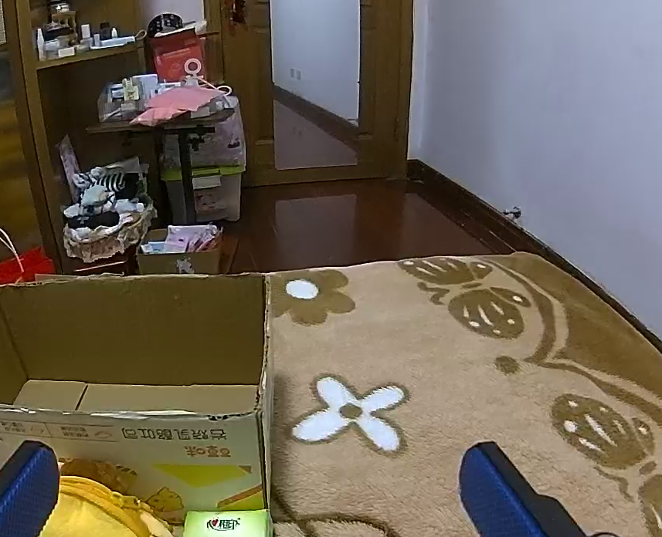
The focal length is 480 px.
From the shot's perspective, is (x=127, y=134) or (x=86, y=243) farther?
(x=127, y=134)

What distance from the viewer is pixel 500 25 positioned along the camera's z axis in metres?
1.525

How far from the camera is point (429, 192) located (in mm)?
2183

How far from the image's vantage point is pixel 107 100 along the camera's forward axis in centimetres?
124.0

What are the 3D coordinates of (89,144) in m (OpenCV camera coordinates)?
(-0.791, -0.434, 1.419)

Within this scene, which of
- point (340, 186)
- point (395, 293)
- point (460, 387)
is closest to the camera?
point (460, 387)

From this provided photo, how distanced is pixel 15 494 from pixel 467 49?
79.54 inches

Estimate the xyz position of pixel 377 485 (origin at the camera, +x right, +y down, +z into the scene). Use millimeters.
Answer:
(36, 148, 305)

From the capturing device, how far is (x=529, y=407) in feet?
1.209

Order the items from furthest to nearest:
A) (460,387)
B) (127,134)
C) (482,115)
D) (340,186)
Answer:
(340,186), (482,115), (127,134), (460,387)

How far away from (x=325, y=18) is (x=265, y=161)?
0.704m

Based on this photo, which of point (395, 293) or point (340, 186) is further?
point (340, 186)

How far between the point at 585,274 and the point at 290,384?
4.212ft

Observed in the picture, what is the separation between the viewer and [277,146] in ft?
6.839

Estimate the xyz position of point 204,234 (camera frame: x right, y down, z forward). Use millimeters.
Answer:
(-365, -103, 1350)

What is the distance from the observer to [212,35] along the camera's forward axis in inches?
66.79

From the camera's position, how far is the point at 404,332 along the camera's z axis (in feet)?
1.513

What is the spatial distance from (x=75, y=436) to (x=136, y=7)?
152.2 centimetres

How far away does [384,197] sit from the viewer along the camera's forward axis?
2.092 meters

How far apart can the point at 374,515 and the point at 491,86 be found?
1.730 metres

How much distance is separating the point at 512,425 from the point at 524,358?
9.7cm

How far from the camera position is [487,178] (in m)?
1.803
